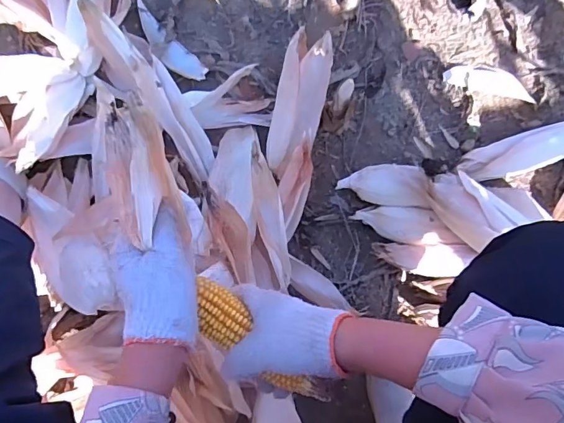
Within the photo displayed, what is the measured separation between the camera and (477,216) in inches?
25.39

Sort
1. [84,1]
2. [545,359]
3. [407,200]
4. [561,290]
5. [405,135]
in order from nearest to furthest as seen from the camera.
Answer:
[545,359] → [561,290] → [84,1] → [407,200] → [405,135]

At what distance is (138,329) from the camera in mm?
353

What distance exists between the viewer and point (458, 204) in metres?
0.652

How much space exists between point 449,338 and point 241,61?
1.861 ft

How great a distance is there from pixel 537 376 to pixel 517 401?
0.073 feet

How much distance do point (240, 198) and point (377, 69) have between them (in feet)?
1.069

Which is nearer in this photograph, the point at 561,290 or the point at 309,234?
the point at 561,290

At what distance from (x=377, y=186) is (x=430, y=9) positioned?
340 millimetres

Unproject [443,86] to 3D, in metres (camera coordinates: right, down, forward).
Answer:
(0.273, -0.211, 0.764)

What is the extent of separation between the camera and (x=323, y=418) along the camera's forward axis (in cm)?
68.9

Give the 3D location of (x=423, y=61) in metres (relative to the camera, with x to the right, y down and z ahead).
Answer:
(0.240, -0.254, 0.766)

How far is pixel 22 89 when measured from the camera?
70.3cm

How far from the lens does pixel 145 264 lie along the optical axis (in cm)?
36.2

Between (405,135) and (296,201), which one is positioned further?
(405,135)

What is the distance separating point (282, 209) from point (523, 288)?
332 millimetres

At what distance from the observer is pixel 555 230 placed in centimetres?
40.8

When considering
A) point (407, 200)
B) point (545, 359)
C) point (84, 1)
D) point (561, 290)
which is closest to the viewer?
point (545, 359)

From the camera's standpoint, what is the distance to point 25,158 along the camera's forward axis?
59.6 centimetres

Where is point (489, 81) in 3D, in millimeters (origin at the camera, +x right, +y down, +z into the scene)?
(349, -218, 760)

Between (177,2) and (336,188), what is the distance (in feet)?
1.359

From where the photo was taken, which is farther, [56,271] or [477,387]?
[56,271]

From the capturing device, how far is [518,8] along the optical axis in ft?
2.593
